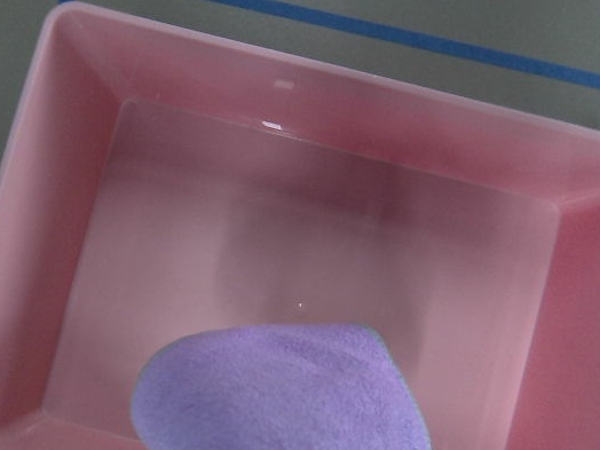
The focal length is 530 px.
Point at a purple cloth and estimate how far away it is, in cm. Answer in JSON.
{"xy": [301, 423], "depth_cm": 19.8}
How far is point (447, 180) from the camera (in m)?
0.351
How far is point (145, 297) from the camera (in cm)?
35.2
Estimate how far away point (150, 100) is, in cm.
35.5
